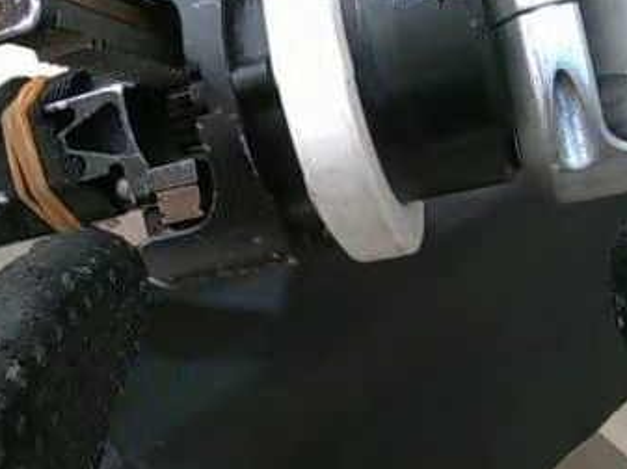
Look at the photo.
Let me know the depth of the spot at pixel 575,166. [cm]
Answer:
Roughly 9.9 cm.
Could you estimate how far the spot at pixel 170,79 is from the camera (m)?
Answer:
Its depth is about 0.116 m.
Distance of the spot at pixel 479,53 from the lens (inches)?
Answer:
The depth is 4.0 in.
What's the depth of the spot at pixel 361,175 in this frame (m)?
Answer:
Estimated at 0.101 m.
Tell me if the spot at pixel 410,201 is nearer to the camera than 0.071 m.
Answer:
no
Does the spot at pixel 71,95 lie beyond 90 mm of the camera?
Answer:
yes
